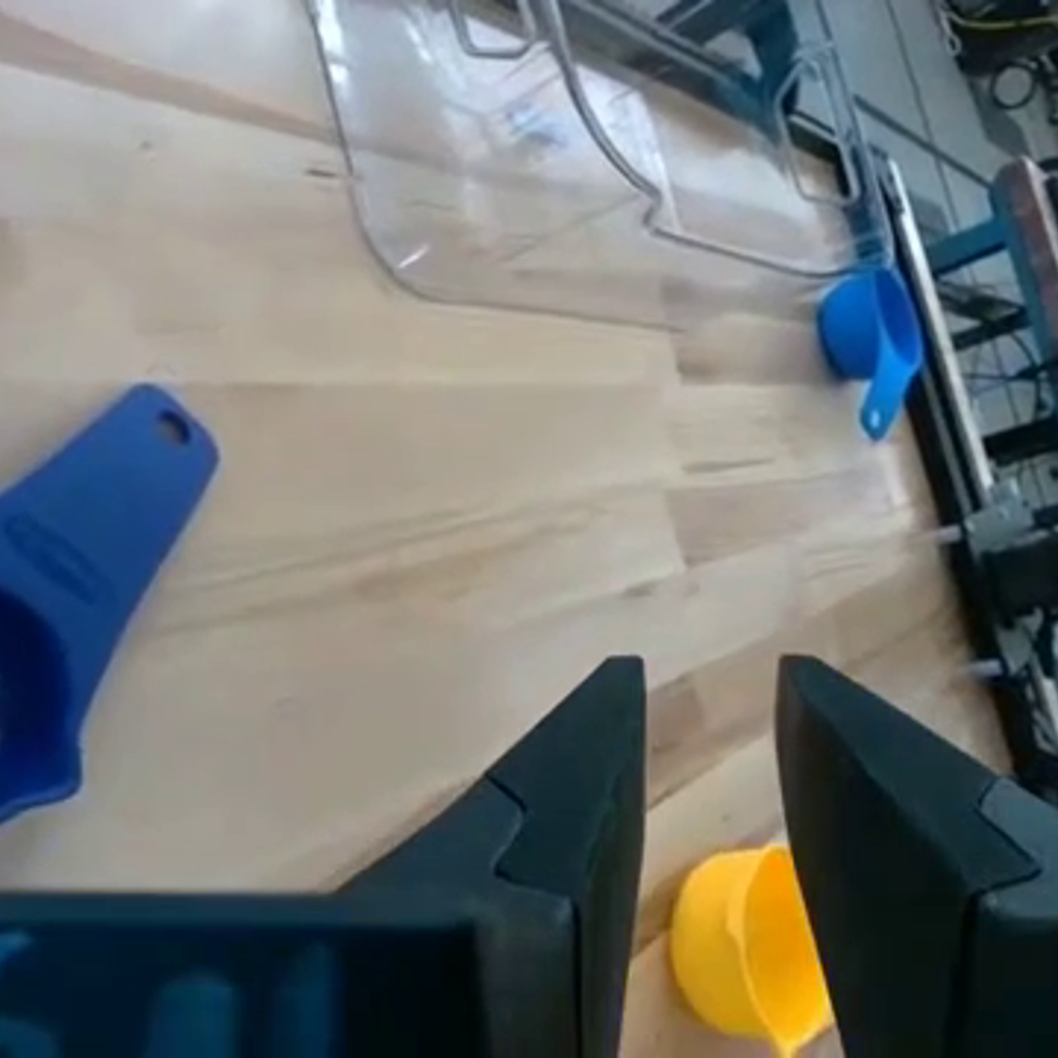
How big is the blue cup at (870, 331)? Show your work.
Physical size ~ 9.2 cm
Edges: (844, 279), (903, 397)
Size in the image = sqrt((903 - 844)**2 + (397 - 279)**2) = 132 px
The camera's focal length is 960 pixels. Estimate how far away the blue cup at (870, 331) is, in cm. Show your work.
Distance from the camera = focal length * physical size / size in the image = 960 * 9.2 / 132 = 66.9 cm
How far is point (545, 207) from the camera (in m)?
0.429
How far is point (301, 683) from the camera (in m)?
0.273
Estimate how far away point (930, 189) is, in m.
3.810
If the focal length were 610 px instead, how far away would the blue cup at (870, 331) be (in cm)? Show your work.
Distance from the camera = focal length * physical size / size in the image = 610 * 9.2 / 132 = 42.5 cm
